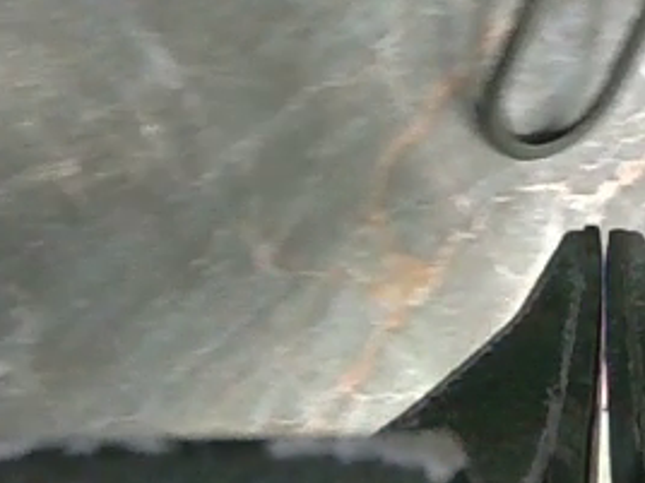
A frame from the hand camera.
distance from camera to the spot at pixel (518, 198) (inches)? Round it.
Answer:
Estimated at 7 in.
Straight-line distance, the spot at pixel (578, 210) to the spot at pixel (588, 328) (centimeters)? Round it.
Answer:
~8 cm
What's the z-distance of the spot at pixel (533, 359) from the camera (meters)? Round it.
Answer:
I'd estimate 0.10 m.
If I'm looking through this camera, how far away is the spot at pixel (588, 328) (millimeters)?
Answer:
I'd estimate 105 mm.
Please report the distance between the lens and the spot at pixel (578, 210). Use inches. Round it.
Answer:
7 in.
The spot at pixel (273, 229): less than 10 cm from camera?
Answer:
no
